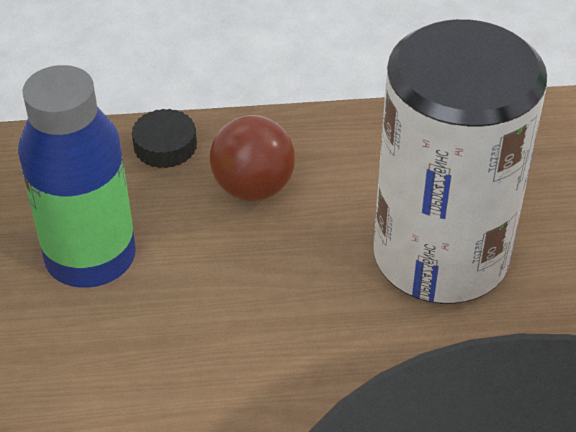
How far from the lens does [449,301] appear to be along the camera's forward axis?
1.812 feet

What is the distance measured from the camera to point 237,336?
0.546 metres

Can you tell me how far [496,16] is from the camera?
1805 mm

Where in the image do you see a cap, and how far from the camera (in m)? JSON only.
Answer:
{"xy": [164, 138], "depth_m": 0.619}

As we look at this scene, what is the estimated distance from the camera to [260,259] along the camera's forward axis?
0.578 metres

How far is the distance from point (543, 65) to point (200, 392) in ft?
0.671

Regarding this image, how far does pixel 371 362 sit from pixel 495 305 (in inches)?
2.67

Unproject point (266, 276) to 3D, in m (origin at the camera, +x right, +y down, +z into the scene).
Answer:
(-0.010, 0.029, 0.571)

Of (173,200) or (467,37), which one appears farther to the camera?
(173,200)

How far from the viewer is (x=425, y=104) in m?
0.475

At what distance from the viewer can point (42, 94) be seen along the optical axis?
1.641 feet

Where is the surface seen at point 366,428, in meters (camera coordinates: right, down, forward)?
(0.031, 0.085, 0.475)

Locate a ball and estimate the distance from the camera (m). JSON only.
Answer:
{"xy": [252, 158], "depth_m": 0.573}

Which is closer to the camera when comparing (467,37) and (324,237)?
(467,37)

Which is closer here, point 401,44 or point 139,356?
point 401,44

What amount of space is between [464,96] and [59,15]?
142.4 cm

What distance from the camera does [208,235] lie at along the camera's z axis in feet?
1.931

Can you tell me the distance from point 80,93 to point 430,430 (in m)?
0.203

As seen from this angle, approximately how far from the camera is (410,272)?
54.6 centimetres
